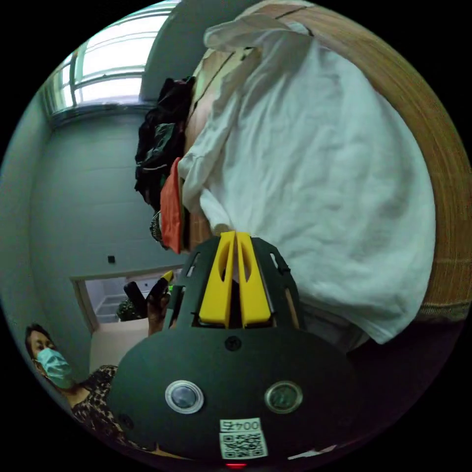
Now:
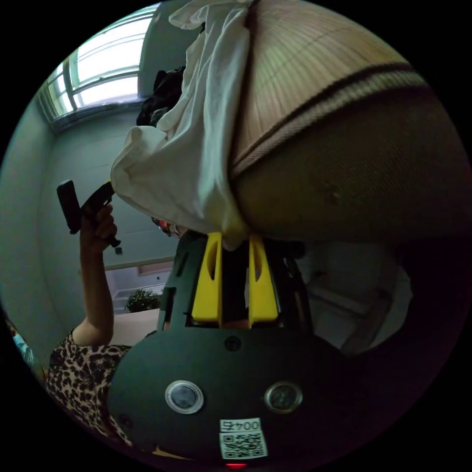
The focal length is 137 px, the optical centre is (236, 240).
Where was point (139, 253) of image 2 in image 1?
[131, 263]
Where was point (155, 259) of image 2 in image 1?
[147, 269]
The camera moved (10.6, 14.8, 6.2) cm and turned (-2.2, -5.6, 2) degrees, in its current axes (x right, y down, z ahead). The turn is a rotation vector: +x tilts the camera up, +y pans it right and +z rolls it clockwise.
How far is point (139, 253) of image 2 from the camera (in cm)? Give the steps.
Same point in image 1: (131, 263)
Lens distortion: too large to triangulate
Depth ≈ 211.8 cm
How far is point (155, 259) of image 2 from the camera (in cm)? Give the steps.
Same point in image 1: (147, 269)
Lens distortion: too large to triangulate
Depth ≈ 226.6 cm
